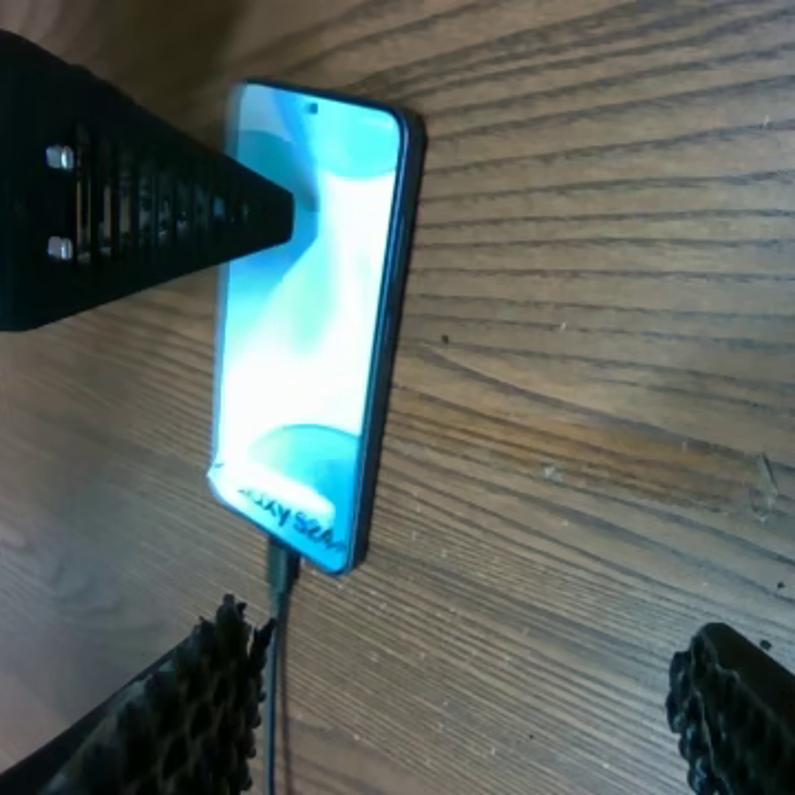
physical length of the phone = 15.5cm
